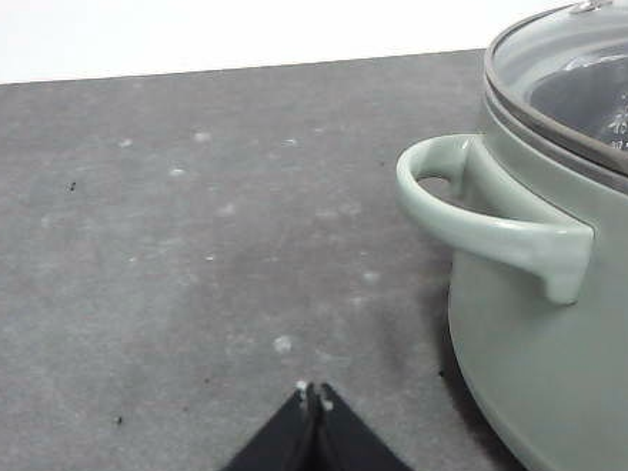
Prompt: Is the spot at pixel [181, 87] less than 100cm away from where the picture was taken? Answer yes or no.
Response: Yes.

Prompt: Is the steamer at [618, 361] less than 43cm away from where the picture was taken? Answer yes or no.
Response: Yes.

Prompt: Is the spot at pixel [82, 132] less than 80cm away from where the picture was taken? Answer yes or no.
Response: Yes.

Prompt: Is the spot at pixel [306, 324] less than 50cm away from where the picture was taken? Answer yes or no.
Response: Yes.

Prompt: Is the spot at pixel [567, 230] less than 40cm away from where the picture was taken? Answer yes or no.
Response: Yes.

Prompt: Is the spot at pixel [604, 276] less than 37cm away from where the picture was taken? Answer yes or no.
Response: Yes.

